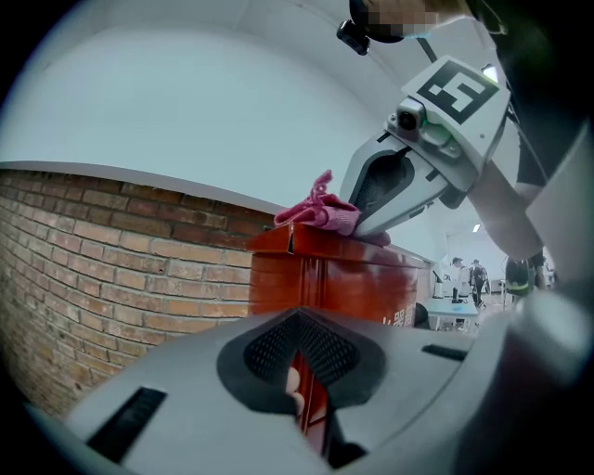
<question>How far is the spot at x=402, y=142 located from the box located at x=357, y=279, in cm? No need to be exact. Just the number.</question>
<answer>14</answer>
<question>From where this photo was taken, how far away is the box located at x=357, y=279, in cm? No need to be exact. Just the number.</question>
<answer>13</answer>
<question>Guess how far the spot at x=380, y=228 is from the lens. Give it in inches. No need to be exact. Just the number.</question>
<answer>4</answer>
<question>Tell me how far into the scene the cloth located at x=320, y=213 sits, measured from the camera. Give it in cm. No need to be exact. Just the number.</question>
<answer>10</answer>
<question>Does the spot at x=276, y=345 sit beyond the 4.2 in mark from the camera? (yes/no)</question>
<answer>No</answer>
